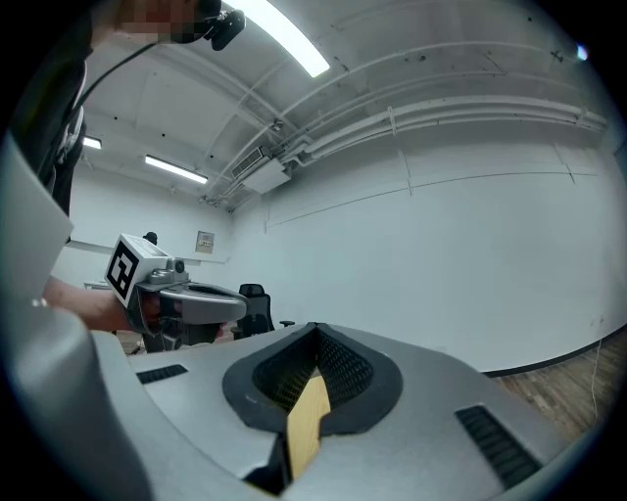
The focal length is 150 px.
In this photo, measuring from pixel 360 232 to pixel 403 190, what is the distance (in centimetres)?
70.6

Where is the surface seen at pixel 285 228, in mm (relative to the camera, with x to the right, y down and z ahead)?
(-533, -417, 2512)

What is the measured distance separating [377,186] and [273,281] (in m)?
2.17

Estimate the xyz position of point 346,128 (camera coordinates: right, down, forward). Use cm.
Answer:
(32.9, -136.2, 132.7)

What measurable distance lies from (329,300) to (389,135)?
2.42m

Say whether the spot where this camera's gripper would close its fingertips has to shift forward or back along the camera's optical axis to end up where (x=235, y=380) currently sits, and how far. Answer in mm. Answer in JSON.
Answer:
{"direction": "back", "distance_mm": 60}

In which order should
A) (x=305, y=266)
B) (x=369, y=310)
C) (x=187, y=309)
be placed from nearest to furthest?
(x=187, y=309)
(x=369, y=310)
(x=305, y=266)

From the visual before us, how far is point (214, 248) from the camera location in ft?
11.47

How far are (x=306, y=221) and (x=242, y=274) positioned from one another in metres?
2.05

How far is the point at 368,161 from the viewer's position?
5.790 feet

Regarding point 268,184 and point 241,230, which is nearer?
point 268,184

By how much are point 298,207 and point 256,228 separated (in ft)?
4.06

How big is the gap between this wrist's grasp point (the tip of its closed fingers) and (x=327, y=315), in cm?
188.6

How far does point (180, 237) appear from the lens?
2.83m

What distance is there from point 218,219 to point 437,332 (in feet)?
16.13

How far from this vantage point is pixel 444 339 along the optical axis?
3.407ft

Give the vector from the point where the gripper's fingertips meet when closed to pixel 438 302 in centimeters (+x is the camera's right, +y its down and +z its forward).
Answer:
(117.7, 43.1, 103.5)

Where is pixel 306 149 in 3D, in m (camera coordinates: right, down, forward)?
(-0.130, -1.324, 1.665)

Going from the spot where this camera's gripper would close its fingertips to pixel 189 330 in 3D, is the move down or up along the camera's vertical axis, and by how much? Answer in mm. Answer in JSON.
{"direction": "down", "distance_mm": 48}

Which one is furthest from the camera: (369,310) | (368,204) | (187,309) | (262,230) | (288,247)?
(262,230)

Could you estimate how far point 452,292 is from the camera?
1.08 meters

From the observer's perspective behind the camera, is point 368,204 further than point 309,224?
No

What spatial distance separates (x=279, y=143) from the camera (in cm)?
199.2

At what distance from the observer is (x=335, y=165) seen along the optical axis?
207.7 centimetres

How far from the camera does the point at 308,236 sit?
2193 millimetres

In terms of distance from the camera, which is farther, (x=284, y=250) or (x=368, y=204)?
(x=284, y=250)

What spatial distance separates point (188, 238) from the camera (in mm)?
2990
